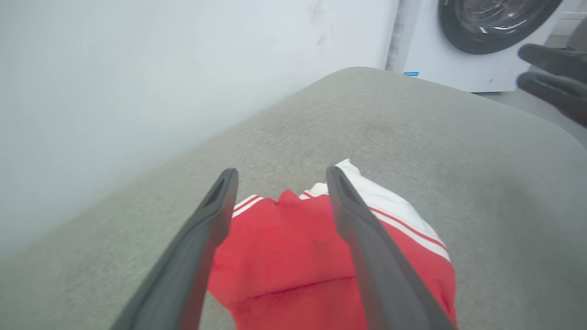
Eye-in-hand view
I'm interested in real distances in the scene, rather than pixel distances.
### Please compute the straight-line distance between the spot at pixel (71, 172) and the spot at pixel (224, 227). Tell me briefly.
Close to 52 cm.

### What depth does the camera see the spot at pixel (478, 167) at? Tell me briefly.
Close to 32 cm.

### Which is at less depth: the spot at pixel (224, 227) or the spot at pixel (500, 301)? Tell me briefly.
The spot at pixel (224, 227), by the look of it.

